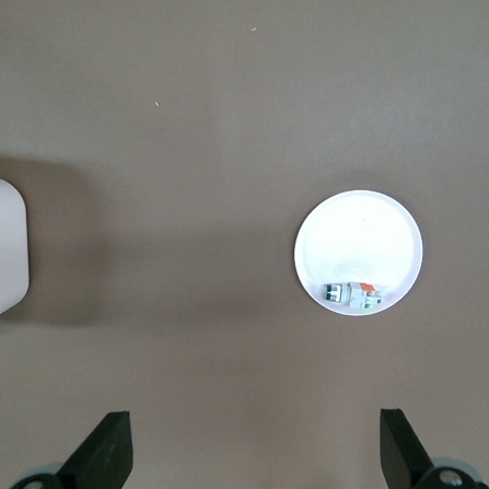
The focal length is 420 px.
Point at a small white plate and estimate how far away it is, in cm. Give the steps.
Pixel: (360, 235)
Opposite edges: (294, 253), (421, 253)
Span in the image = 421 − 294 = 127 px
True span ≈ 18.5 cm
Distance from the camera = focal length × true span / span in the image = 420 × 18.5 / 127 = 61.2 cm
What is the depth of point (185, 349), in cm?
67.1
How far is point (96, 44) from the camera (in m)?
0.58
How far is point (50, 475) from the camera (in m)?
0.11
